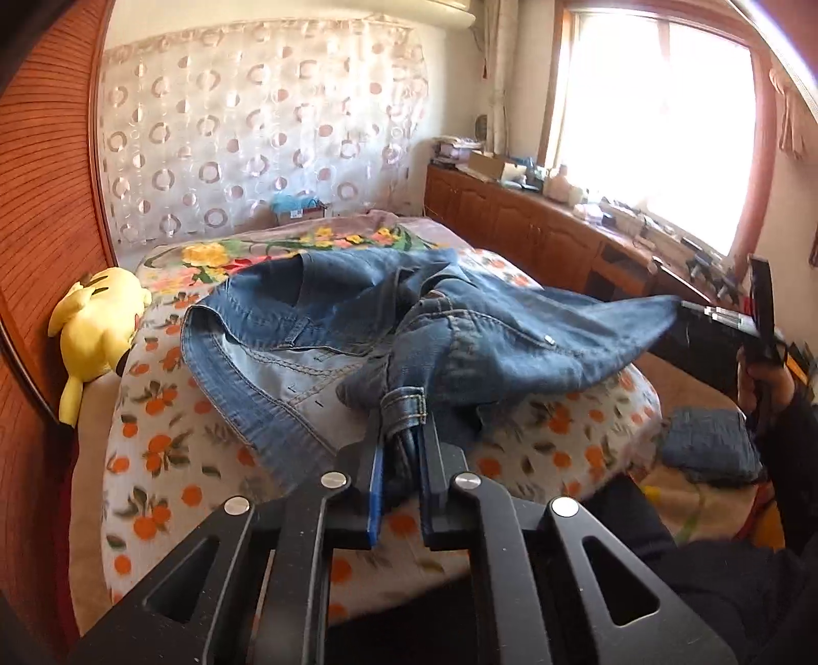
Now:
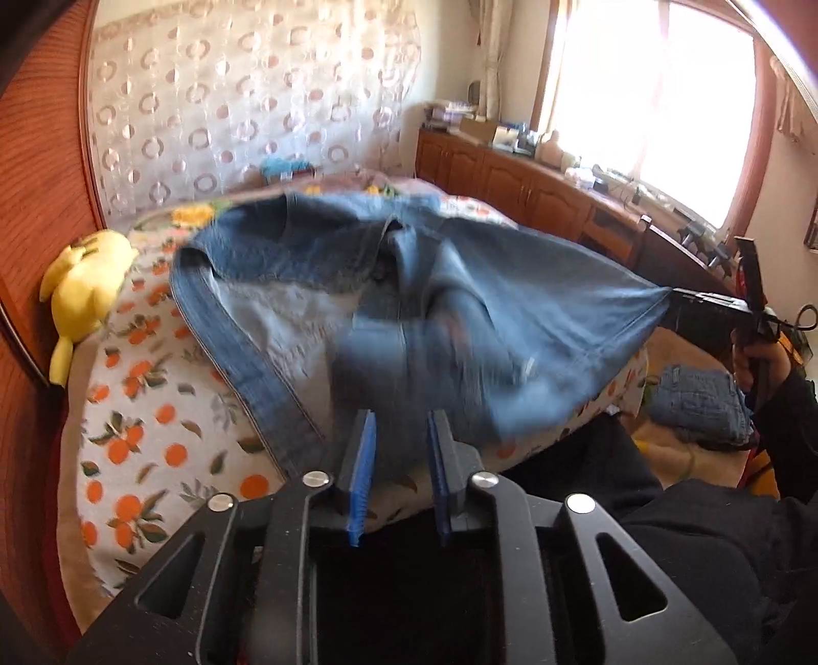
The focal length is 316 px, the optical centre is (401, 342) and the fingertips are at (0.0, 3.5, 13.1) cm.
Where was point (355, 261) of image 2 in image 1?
[373, 325]
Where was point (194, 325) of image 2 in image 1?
[206, 384]
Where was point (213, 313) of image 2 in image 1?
[226, 373]
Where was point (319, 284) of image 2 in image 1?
[338, 348]
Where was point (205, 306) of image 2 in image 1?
[218, 367]
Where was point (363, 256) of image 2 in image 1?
[381, 319]
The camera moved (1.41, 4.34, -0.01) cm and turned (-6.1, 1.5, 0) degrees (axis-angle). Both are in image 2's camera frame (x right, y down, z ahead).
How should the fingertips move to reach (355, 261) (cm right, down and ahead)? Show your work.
Match in image 1: (373, 325)
Lens distortion: too large to triangulate
Depth ≈ 34.8 cm
Right of the camera ≈ -5.3 cm
Down from the camera ≈ -9.3 cm
From the fingertips = (right, down, depth) - fingertips = (-5.3, -9.3, 34.8) - (0.0, 3.5, 13.1) = (-5.3, -12.8, 21.7) cm
If I closed now, would that point be between the fingertips? no
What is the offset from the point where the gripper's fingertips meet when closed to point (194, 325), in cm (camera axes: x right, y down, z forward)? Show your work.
Match in image 1: (206, 384)
Lens distortion: too large to triangulate
Depth ≈ 25.4 cm
Right of the camera ≈ -19.8 cm
Down from the camera ≈ -1.7 cm
From the fingertips = (right, down, depth) - fingertips = (-19.8, -1.7, 25.4) - (0.0, 3.5, 13.1) = (-19.8, -5.2, 12.3) cm
If I closed now, would that point be between the fingertips? no
